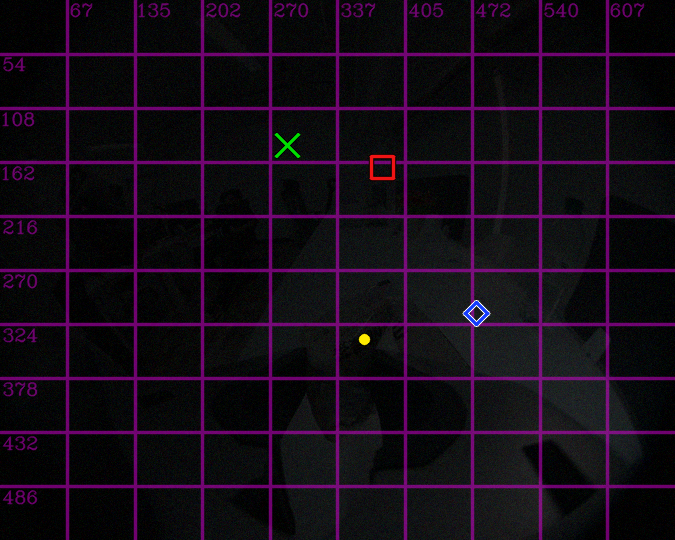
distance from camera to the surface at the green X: 2.46 metres
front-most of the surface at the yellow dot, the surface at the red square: The surface at the yellow dot
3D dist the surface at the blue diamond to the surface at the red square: 2.33 metres
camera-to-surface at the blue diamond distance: 0.22 metres
